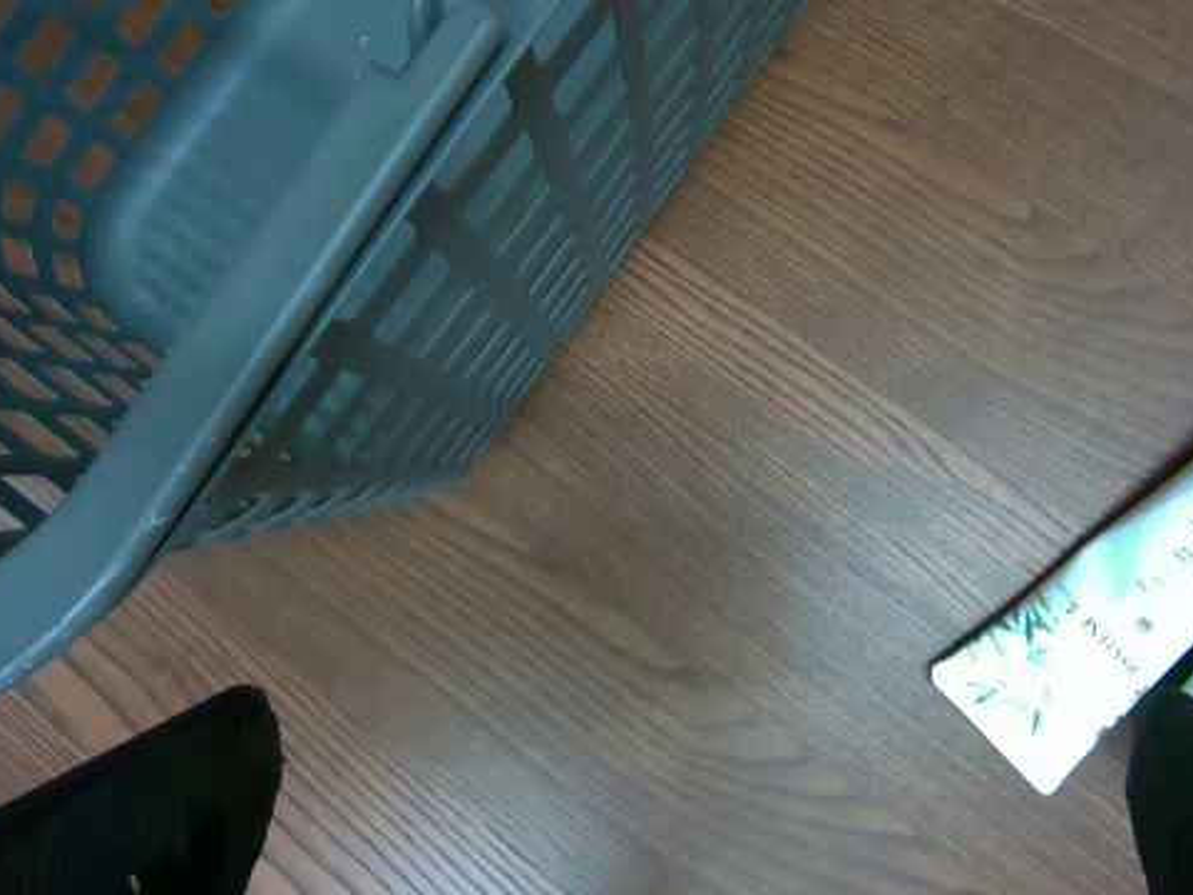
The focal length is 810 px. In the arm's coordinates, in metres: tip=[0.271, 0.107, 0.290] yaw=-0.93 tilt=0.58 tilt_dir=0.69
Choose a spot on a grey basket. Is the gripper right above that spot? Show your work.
Grey basket: pixel (259, 162)
Where the gripper would land: (707, 593)
Offset right in the image: about -0.226 m
Offset up in the image: about 0.211 m
Image right, in the arm's axes = (cos(yaw), sin(yaw)) = (cos(-0.93), sin(-0.93)) = (0.598, -0.802)
Image up, in the arm's axes = (-sin(yaw), cos(yaw)) = (0.802, 0.598)
Move = offset right * image right + offset up * image up = -0.226 * (0.598, -0.802) + 0.211 * (0.802, 0.598) = (0.034, 0.307) m
Target = tip + move = (0.271, 0.107) + (0.034, 0.307) = (0.305, 0.414) m
Distance to move = sqrt(0.034^2 + 0.307^2) = 0.309 m
Lined up (within 0.02 m)? 0.309 >= 0.02, so no
